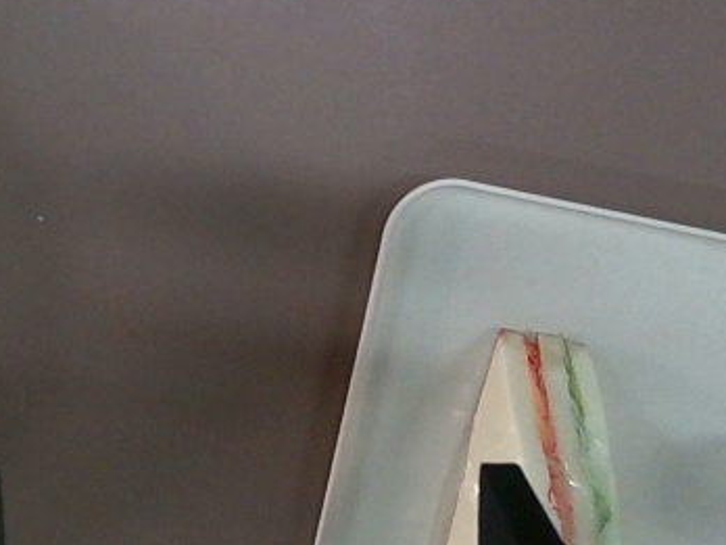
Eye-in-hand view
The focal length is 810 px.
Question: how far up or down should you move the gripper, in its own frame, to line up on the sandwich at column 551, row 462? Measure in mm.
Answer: Down 110 mm.

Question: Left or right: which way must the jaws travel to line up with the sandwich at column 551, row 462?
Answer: Right.

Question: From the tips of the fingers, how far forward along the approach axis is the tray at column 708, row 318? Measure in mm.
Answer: 237 mm.

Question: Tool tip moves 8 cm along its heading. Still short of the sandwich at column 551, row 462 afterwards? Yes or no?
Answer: Yes.

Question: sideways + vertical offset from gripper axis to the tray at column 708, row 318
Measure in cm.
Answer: Right 22.2 cm, down 5.7 cm.

